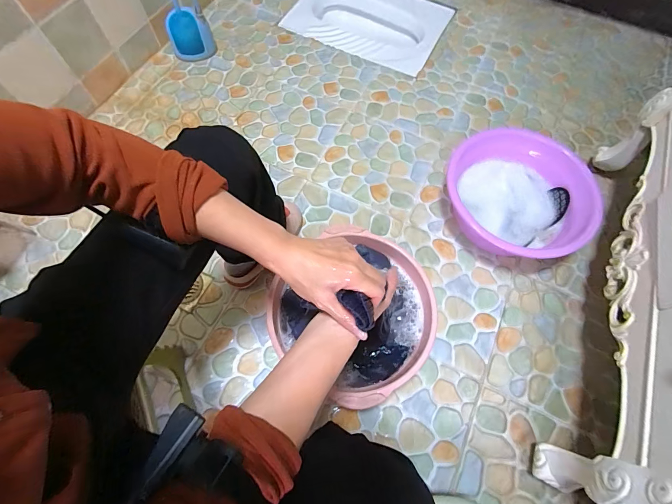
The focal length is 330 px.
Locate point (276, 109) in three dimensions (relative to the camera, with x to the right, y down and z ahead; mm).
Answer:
(-187, -443, 1027)

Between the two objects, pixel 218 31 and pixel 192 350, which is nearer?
pixel 192 350

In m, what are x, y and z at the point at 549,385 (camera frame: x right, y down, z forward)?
(0.477, 0.299, 0.738)

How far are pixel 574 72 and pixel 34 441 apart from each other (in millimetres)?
1530

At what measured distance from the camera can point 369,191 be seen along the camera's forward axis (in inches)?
36.50

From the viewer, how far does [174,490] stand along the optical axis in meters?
0.262

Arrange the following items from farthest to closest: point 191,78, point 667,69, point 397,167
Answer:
point 667,69 → point 191,78 → point 397,167

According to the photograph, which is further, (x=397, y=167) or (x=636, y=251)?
(x=397, y=167)

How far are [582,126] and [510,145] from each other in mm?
429

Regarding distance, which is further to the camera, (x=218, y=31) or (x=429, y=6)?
(x=429, y=6)

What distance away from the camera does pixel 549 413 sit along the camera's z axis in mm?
712

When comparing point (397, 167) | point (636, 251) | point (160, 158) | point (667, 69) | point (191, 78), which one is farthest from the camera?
point (667, 69)

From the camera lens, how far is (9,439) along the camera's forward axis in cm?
19.6

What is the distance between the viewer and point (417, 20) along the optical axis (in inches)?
48.74

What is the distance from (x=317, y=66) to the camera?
1.117 metres

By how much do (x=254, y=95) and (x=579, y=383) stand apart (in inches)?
46.06

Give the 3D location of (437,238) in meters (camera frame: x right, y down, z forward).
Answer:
(0.269, -0.036, 0.875)

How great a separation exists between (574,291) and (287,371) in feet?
2.669

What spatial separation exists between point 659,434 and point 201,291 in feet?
2.822

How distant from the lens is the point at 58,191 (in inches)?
10.14

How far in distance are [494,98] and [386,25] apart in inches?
20.15

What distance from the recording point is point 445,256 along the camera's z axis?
0.855m

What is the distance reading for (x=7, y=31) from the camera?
2.371 feet
